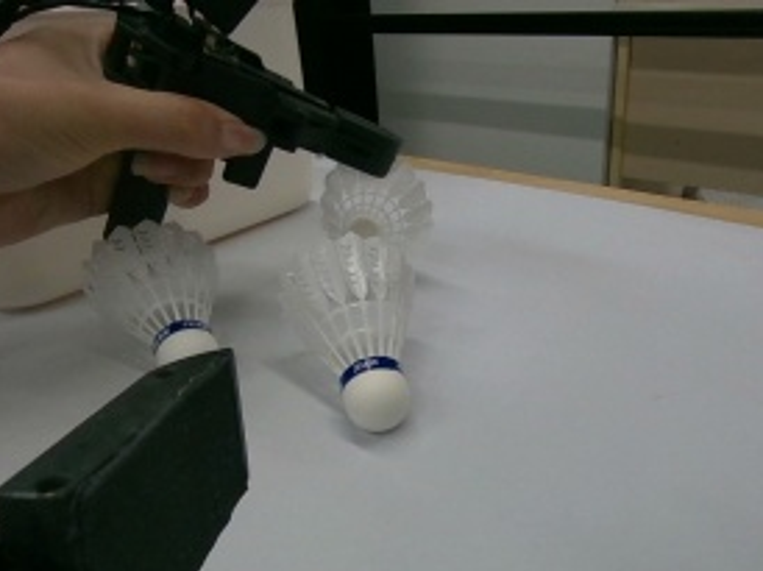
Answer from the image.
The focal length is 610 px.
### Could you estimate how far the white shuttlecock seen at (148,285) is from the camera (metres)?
About 0.273 metres.

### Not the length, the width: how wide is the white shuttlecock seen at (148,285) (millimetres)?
About 57 millimetres.

